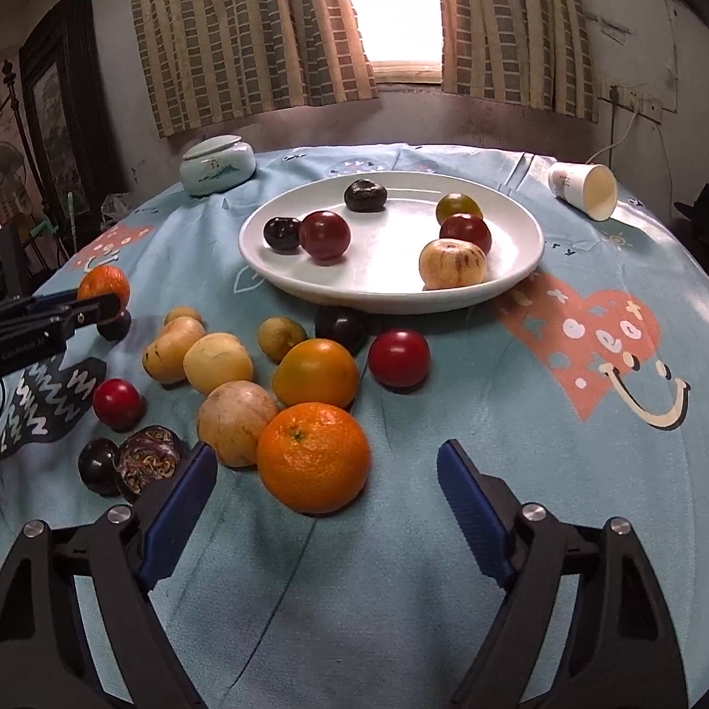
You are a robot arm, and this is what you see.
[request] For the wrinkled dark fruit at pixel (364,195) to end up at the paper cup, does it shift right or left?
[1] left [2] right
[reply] 2
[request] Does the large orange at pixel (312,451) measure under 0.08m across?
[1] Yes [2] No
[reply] 1
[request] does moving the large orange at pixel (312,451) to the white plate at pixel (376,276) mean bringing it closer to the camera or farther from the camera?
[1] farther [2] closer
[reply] 1
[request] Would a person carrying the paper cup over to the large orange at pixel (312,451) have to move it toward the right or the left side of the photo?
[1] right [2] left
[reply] 2
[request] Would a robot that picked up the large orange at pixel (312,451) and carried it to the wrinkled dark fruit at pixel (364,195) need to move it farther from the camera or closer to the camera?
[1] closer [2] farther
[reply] 2
